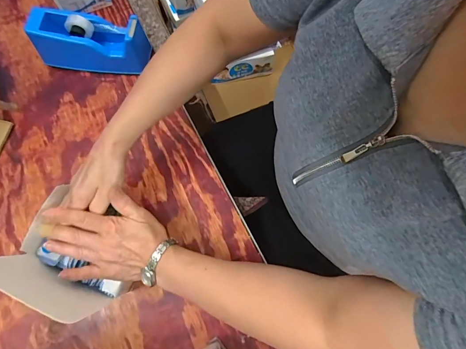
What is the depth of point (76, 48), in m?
0.561
